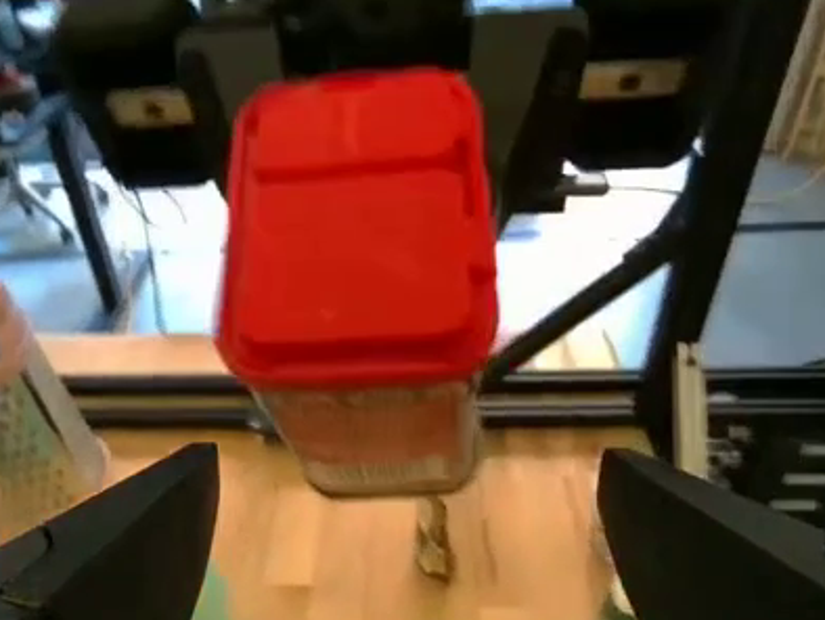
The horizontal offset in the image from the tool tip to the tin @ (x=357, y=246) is 8 mm left.
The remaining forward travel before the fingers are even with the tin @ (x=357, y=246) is 18 mm.
